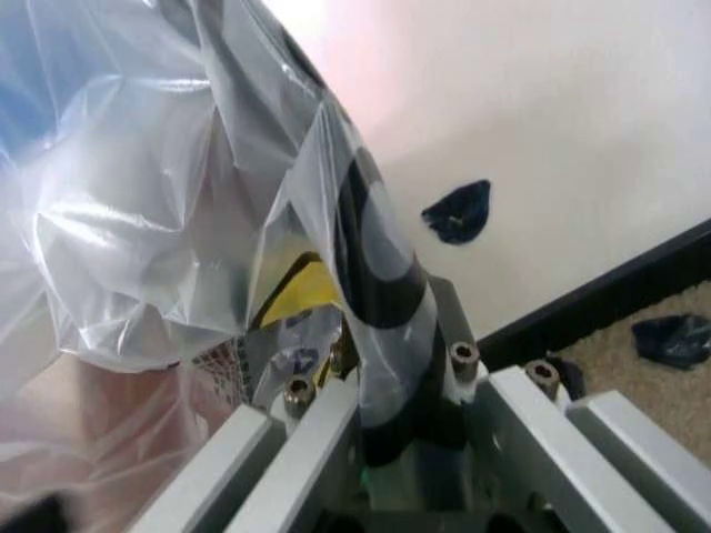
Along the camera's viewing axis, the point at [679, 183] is 32 cm out.
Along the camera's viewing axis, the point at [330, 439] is 7 cm out.
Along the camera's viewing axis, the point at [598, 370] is 37 cm out.
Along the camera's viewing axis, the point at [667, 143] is 30 cm out.
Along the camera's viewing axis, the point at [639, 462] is 6 cm out.
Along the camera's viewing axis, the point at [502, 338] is 42 cm out.
